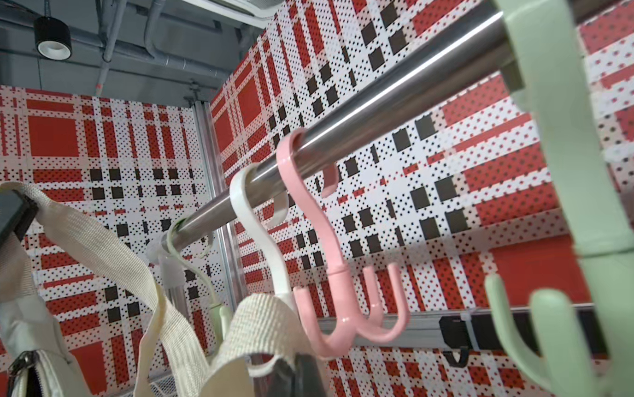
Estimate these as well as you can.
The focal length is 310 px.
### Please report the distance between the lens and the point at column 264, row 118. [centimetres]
56.6cm

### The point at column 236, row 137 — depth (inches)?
25.2in

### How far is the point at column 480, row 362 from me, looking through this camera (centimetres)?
34.2cm

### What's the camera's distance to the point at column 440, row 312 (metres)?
0.348m

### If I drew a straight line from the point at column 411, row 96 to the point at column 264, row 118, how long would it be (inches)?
18.3in

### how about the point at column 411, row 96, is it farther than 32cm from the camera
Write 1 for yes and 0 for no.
0

